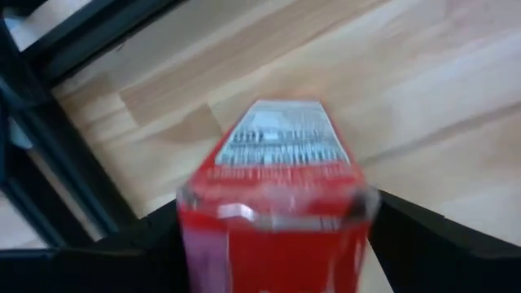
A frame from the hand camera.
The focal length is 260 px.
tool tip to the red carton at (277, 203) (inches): 2.3
